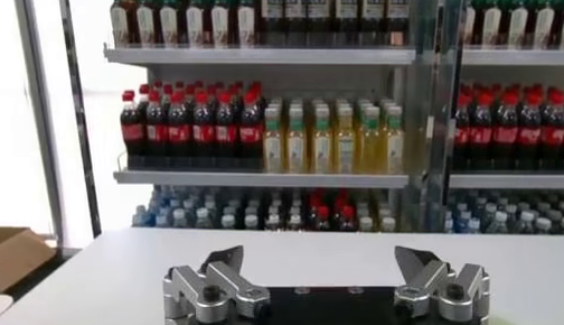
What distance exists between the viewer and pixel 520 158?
42.09 inches

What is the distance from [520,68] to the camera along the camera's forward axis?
1.30 m

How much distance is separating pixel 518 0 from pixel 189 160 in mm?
1060

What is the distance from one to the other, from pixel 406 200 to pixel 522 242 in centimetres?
56.9

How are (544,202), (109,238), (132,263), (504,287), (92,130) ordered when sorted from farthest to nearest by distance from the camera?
(92,130) > (544,202) > (109,238) > (132,263) > (504,287)

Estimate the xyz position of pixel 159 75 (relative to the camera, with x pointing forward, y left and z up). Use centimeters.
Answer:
(142.0, 46.3, 32.8)

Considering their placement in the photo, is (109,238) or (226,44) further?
(226,44)

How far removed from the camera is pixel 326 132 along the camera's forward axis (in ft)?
3.57

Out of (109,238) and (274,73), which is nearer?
(109,238)

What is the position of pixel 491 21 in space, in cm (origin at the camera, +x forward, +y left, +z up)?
(101.0, -59.3, 39.6)

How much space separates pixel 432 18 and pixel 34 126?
185.5cm

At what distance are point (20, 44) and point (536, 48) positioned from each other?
6.838 ft

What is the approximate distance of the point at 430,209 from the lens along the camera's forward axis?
992 mm

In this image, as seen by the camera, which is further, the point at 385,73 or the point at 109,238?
the point at 385,73

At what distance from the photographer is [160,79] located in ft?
4.67

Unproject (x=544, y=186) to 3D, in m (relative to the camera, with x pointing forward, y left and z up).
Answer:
(1.052, -0.779, -0.071)

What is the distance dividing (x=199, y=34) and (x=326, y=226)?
682 millimetres

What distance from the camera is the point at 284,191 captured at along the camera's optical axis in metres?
1.37

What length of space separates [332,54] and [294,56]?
106mm

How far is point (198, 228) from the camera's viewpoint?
46.30 inches

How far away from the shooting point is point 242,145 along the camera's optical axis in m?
1.11

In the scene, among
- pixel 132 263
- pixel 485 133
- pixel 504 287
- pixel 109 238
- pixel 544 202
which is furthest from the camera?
pixel 544 202

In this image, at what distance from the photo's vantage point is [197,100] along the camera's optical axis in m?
1.11
